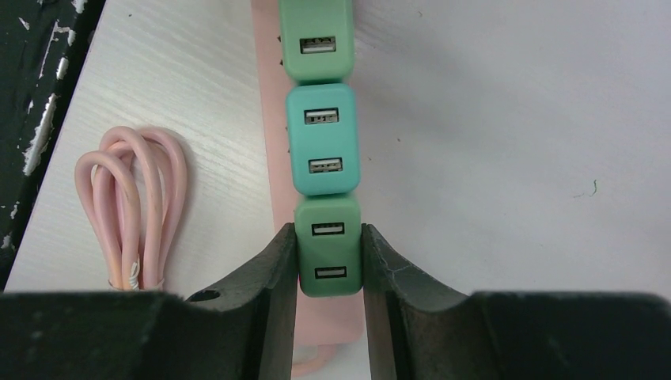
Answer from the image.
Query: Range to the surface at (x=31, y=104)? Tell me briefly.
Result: Close to 17.9 cm.
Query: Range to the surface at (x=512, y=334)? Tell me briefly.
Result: Close to 3.2 cm.
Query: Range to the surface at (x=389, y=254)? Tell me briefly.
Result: Close to 10.5 cm.
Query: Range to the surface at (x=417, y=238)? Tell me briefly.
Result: Close to 21.6 cm.
